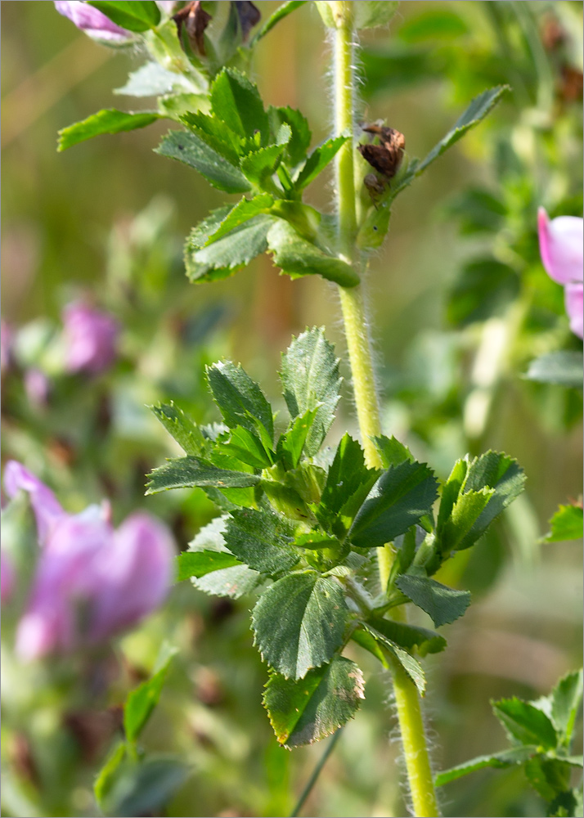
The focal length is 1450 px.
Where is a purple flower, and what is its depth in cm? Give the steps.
Pixel: (89, 339)
Endpoints: (81, 303), (96, 373)
Size in pixels = sqrt((96 - 81)^2 + (373 - 303)^2) = 72 px
Real size: about 1.3 cm
Depth = focal length * real size / size in pixels = 1450 * 1.3 / 72 = 26.2 cm
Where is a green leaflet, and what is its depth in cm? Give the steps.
Pixel: (312, 384)
Endpoints: (307, 330), (315, 454)
Size in pixels = sqrt((315 - 307)^2 + (454 - 330)^2) = 124 px
Real size: about 1.4 cm
Depth = focal length * real size / size in pixels = 1450 * 1.4 / 124 = 16.4 cm
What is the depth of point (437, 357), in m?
0.290
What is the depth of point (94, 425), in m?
0.269
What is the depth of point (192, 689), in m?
0.256
